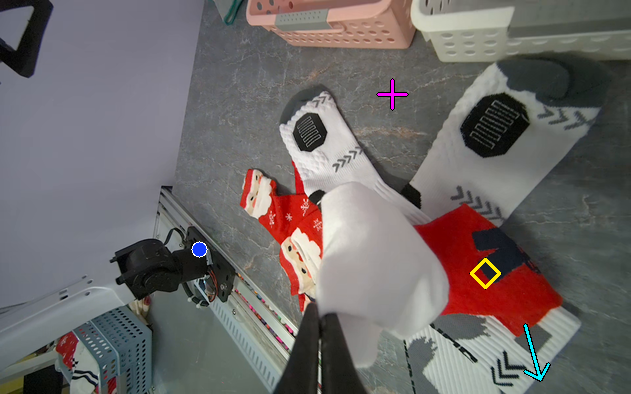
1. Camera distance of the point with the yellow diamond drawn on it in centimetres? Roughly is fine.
~17 cm.
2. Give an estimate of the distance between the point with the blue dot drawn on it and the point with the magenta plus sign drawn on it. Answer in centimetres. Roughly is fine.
~45 cm.
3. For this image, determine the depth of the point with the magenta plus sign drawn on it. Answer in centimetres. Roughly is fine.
~25 cm.
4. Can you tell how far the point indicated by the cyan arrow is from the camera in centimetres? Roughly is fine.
~18 cm.
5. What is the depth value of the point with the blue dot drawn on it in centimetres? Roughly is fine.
~46 cm.
